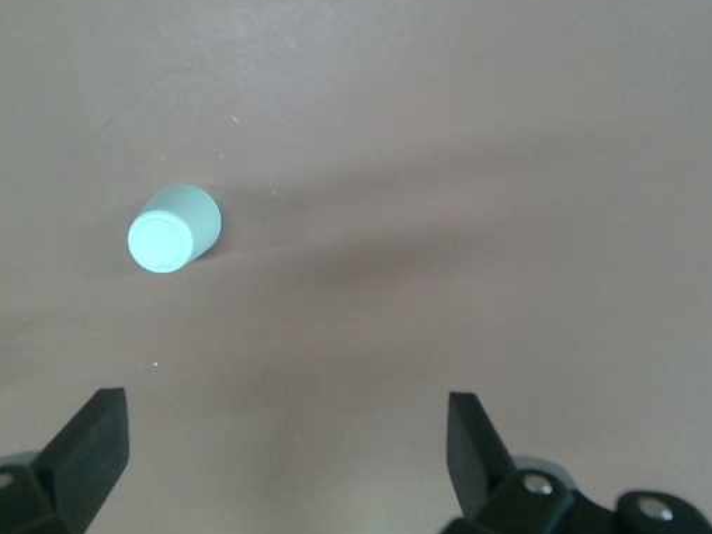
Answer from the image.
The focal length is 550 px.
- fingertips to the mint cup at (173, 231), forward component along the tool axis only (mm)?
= 298
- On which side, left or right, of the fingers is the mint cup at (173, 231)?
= left
